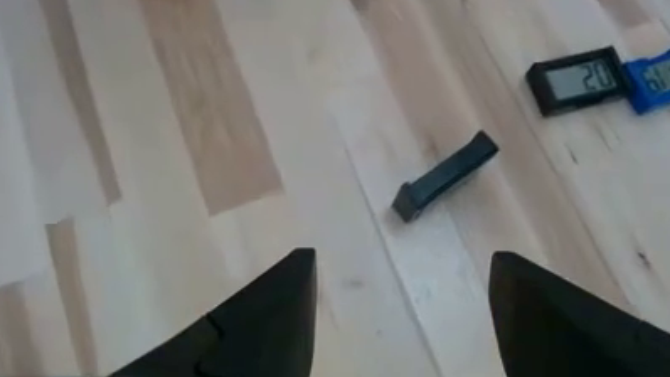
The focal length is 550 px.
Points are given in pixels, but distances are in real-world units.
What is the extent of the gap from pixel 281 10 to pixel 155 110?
109 mm

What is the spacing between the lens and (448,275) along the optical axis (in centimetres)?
31.8

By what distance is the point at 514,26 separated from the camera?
1.245 feet

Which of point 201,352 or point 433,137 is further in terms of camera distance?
point 433,137

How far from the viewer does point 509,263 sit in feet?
0.320

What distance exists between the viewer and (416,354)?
0.995 feet

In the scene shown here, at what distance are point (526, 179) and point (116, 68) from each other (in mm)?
269

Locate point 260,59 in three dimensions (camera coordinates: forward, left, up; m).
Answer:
(0.357, 0.049, 0.084)

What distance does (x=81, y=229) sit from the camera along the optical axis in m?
0.314

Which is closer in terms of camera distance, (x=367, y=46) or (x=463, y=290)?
(x=463, y=290)

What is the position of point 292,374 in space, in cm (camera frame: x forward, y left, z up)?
(8.4, 0.6, -2.8)

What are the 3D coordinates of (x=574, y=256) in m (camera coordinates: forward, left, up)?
(0.327, -0.146, -0.042)

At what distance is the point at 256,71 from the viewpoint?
354 millimetres

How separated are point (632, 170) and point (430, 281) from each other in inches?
6.18

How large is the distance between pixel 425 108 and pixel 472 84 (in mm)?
38

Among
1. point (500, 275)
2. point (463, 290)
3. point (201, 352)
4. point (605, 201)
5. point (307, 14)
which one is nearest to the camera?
point (201, 352)

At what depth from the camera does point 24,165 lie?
0.324 meters

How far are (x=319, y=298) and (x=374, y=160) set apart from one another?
0.299 ft

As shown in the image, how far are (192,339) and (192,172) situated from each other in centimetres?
27.0

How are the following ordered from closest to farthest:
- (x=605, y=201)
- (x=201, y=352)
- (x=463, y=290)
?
(x=201, y=352)
(x=463, y=290)
(x=605, y=201)

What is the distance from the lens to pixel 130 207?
0.320 m

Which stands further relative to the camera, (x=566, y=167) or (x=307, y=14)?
(x=307, y=14)

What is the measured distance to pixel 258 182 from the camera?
1.082ft
